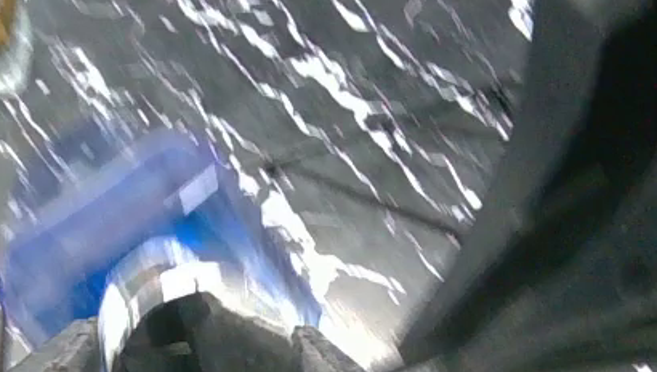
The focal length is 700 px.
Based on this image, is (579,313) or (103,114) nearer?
(579,313)

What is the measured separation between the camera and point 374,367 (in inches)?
15.22

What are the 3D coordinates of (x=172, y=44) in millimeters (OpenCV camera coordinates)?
(-112, -101, 495)

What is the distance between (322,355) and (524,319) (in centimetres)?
6.9

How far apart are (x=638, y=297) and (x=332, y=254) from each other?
0.283m

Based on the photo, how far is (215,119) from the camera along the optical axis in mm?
464

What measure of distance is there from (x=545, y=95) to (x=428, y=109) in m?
0.340

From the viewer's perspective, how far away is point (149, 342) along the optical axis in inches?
5.42

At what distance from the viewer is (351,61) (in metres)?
0.507

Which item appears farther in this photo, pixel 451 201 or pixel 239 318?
pixel 451 201

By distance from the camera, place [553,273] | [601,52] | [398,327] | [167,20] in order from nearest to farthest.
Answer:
[601,52] < [553,273] < [398,327] < [167,20]

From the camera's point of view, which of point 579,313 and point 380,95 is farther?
point 380,95

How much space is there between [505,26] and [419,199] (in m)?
0.168

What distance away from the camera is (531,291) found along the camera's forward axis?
187 mm

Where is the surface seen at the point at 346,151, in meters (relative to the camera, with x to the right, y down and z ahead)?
(0.010, -0.021, 0.464)

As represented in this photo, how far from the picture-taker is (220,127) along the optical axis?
46.1 centimetres

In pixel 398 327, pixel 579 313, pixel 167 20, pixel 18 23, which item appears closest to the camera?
pixel 579 313

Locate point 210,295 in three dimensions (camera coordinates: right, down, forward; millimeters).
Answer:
(-26, 24, 147)

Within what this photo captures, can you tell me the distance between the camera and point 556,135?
0.153 m

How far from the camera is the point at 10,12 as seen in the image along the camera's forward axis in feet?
1.398

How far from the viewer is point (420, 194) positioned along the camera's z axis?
0.453m

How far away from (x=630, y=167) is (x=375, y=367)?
0.248 m

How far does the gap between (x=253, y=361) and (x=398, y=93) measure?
14.81 inches
